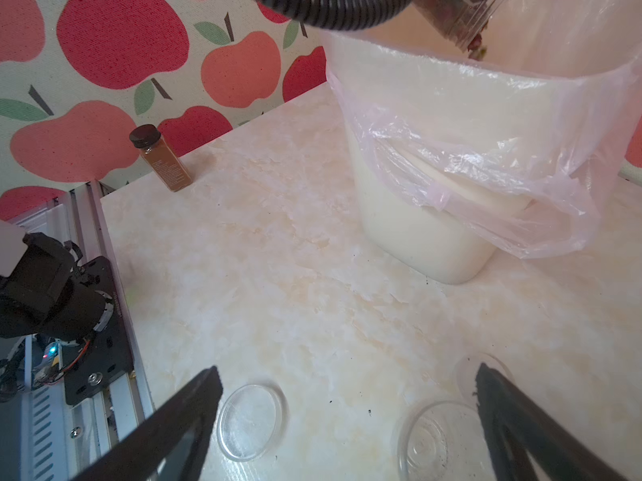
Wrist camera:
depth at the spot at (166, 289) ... 42.4 cm
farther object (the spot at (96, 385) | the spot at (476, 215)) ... The spot at (96, 385)
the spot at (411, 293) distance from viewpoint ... 35.2 cm
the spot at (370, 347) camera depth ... 32.7 cm
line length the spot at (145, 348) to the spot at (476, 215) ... 41.9 cm
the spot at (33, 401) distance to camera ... 36.8 cm
